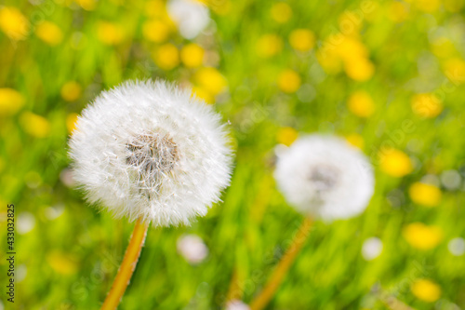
The object referred to as the blurred yellow blossom at x=422, y=235 is roughly 1.0 in long.
Measured from the camera, the blurred yellow blossom at x=422, y=235 is 15.6 in away.
